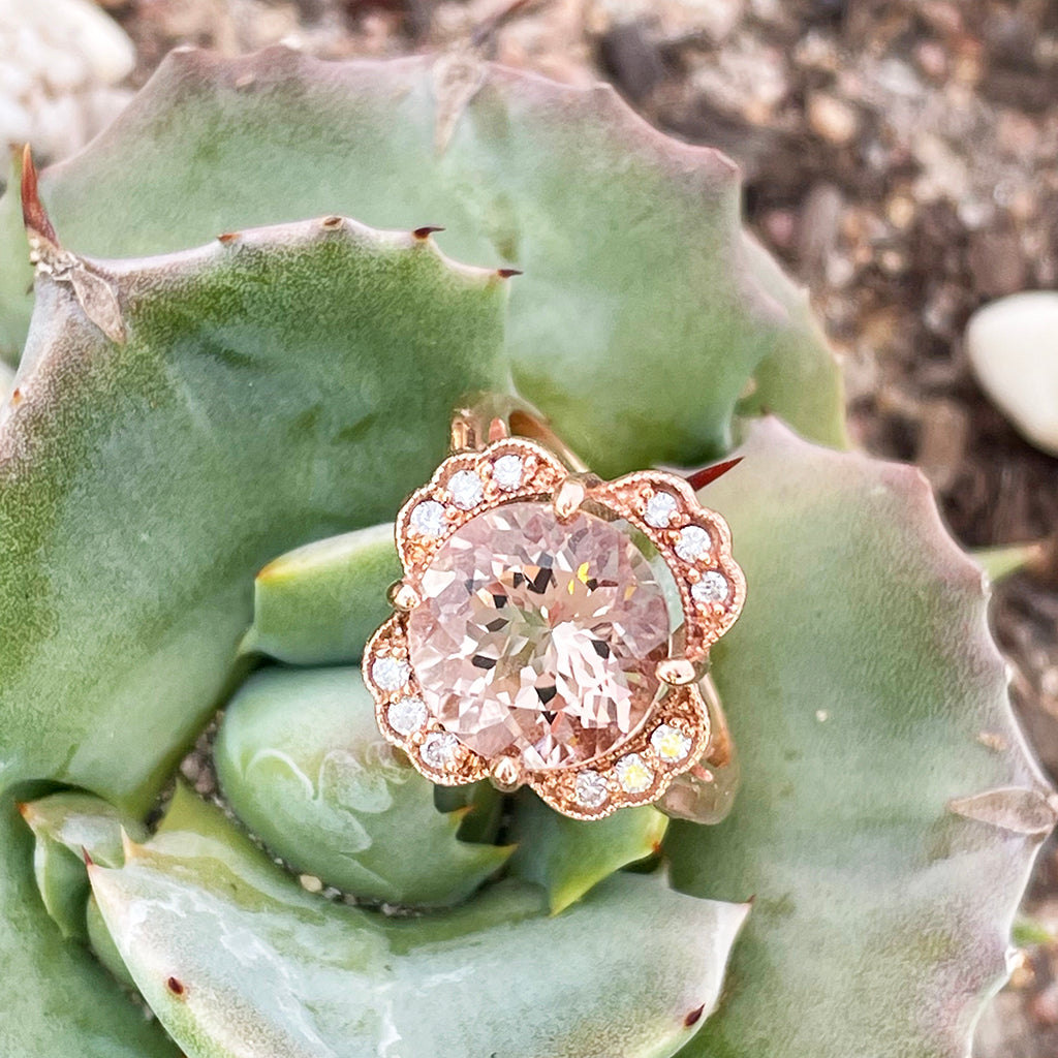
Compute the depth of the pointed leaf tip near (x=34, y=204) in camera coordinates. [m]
About 0.064 m.

